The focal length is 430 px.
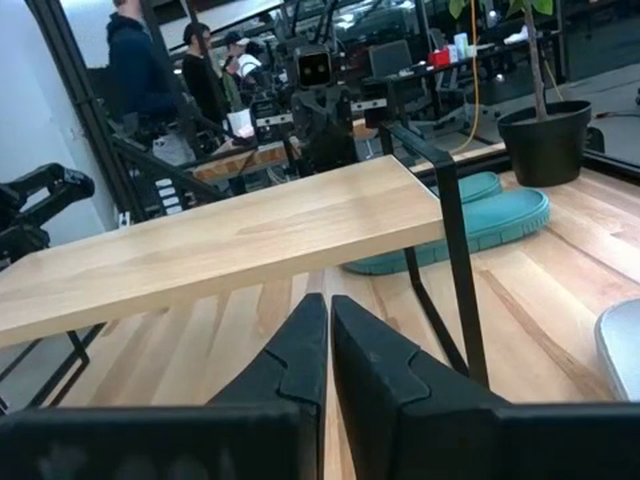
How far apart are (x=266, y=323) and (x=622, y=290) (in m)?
0.34

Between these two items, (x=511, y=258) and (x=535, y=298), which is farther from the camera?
(x=511, y=258)

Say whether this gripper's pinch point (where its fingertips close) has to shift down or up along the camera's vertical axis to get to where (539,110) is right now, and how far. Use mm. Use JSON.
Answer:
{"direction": "up", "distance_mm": 204}

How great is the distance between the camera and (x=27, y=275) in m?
0.37

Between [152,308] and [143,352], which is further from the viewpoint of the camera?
[143,352]

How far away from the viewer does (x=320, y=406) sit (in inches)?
2.45

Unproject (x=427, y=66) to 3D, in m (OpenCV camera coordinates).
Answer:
(1.067, -1.744, 4.396)

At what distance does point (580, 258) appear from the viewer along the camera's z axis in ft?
1.48

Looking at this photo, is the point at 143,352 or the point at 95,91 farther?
the point at 95,91

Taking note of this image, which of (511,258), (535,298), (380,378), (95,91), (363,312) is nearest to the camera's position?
(380,378)

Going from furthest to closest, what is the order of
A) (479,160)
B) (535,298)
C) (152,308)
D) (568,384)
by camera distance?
(479,160)
(535,298)
(568,384)
(152,308)

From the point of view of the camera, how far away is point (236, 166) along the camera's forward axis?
182.1cm

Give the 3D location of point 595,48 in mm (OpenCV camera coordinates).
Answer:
(2864, -1996, 4643)

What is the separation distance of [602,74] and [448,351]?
5.55 metres

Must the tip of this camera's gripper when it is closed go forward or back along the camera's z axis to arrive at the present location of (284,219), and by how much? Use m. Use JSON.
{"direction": "forward", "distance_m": 0.219}

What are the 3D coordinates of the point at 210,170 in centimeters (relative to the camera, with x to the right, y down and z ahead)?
(-47.0, -29.8, 182.8)

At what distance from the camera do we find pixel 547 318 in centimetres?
37.9

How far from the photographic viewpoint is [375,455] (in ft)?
0.23

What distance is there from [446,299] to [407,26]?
4.62 metres

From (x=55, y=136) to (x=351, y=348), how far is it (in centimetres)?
391.4

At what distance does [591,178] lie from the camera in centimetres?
62.7

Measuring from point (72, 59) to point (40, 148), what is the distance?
3.23 meters

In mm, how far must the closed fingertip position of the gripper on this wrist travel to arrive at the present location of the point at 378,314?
352

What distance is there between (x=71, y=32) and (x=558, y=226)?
0.75 m

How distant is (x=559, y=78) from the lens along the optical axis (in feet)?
16.19

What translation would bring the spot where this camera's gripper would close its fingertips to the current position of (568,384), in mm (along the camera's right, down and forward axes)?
(166, 82, 198)

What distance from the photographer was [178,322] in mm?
549
